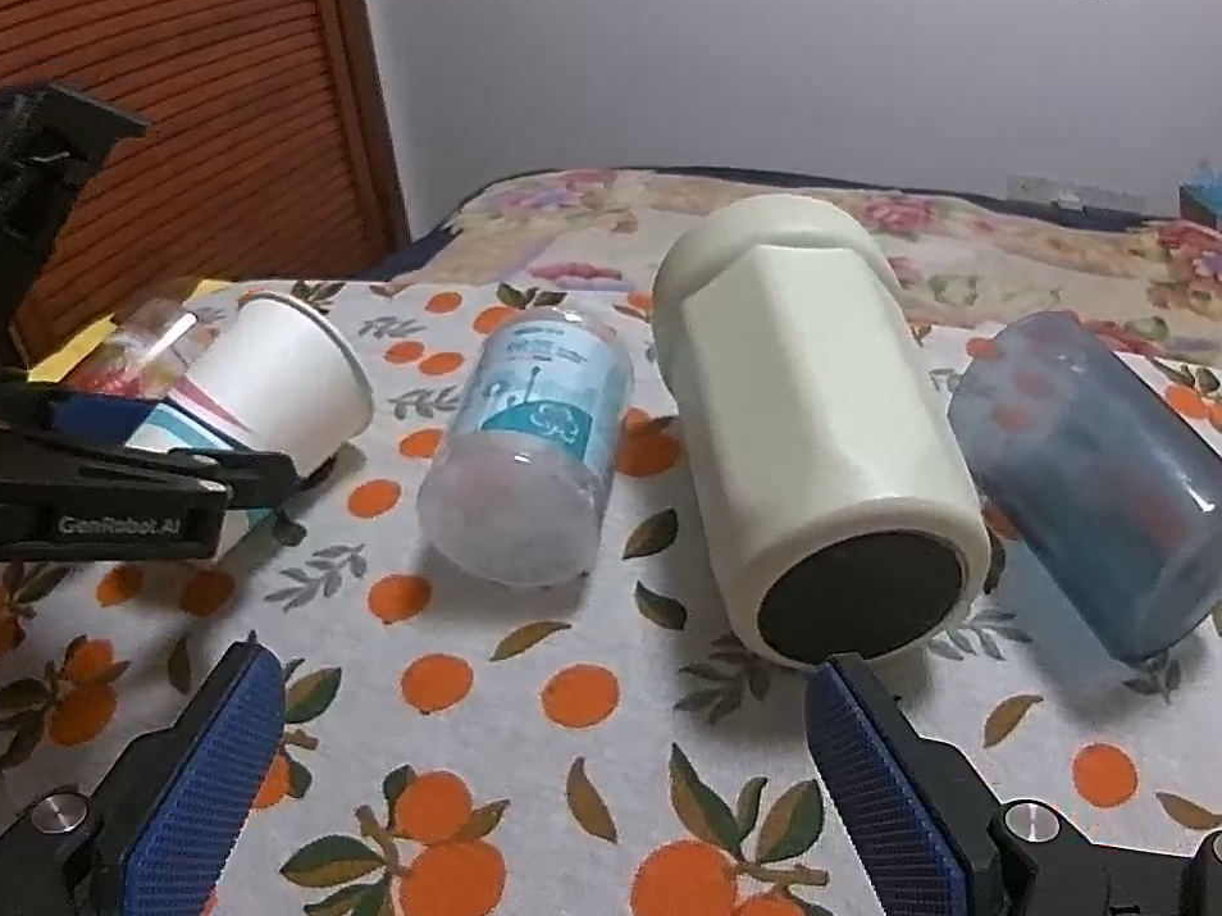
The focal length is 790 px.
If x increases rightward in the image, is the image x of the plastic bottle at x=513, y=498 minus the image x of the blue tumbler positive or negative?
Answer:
Negative.
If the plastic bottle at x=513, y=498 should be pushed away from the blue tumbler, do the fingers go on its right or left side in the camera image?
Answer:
Right.
